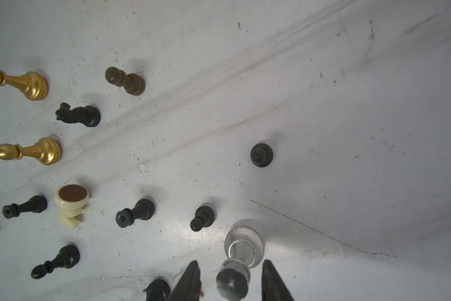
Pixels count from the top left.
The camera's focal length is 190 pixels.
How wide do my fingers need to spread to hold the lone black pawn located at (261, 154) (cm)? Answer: It measures about 1.6 centimetres.
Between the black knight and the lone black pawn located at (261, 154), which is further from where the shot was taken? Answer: The black knight is farther.
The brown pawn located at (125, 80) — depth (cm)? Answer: I'd say 13.8 centimetres.
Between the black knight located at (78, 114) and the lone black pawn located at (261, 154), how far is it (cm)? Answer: I'd say 15.2 centimetres.
